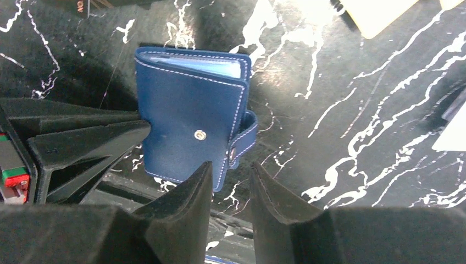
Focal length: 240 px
* **gripper advance to level with the wallet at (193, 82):** 0.043 m
* **the wallet left-right relation to gripper:** Left
